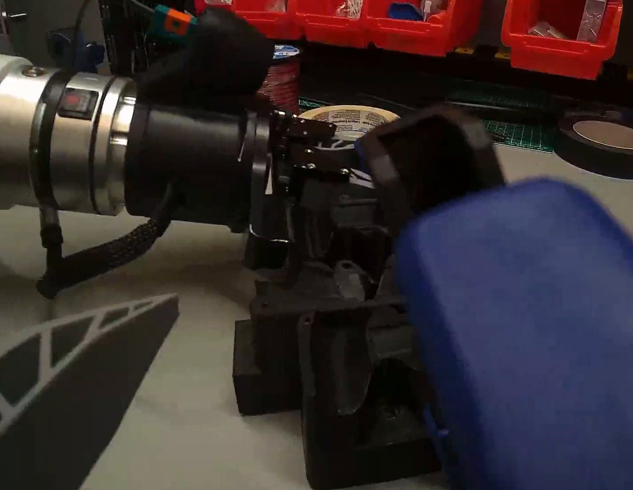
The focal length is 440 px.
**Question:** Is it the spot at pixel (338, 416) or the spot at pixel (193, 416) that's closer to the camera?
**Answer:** spot at pixel (338, 416)

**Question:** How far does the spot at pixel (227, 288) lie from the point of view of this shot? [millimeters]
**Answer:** 275

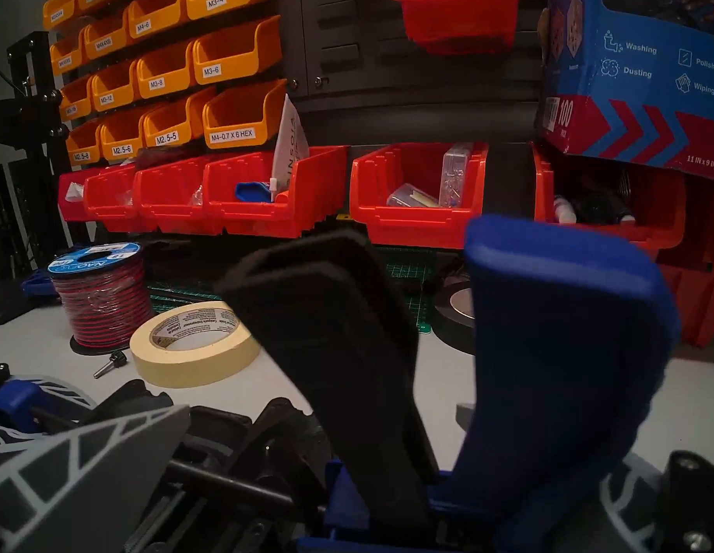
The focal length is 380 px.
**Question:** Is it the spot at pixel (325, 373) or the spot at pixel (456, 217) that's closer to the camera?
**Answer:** spot at pixel (325, 373)

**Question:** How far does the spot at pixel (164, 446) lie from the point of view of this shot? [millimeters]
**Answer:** 86

